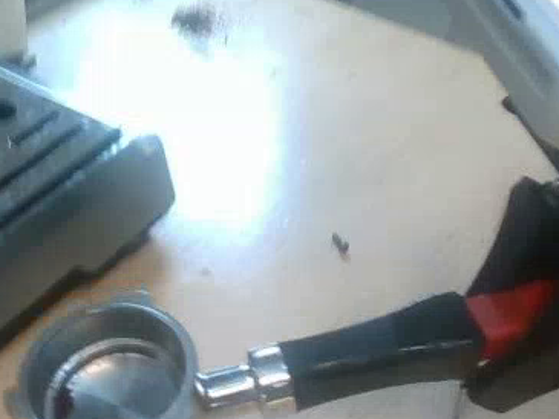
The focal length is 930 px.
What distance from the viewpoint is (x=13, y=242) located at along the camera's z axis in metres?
0.393

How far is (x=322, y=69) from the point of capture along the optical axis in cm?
65.5

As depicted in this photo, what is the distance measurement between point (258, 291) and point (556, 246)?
0.182 metres

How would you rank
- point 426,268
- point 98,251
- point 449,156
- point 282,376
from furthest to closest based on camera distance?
1. point 449,156
2. point 426,268
3. point 98,251
4. point 282,376

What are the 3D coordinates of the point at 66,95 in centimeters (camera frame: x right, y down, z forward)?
(-10.9, -5.8, 48.2)

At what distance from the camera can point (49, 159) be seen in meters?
0.434

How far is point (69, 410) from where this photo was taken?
33.1 centimetres

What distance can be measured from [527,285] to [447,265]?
0.167 m

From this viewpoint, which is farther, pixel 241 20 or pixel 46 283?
pixel 241 20

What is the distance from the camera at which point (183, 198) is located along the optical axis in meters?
0.520

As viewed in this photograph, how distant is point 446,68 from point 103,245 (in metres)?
0.333

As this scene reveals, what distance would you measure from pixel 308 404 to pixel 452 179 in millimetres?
271

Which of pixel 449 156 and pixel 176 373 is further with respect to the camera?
pixel 449 156

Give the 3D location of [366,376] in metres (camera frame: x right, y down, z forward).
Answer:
(0.031, 0.060, 0.327)

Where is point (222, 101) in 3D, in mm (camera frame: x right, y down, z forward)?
(-37, -69, 606)

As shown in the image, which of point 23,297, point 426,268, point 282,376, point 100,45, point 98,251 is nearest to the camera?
point 282,376

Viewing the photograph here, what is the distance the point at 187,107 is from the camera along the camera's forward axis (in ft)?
1.952

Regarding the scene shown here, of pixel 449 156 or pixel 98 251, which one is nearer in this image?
pixel 98 251

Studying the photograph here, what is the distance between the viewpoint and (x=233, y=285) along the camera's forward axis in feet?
1.539

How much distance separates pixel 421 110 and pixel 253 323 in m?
0.241

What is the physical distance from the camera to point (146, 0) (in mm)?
705

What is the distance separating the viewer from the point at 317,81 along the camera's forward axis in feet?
2.101

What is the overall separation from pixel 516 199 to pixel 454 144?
26.6 centimetres
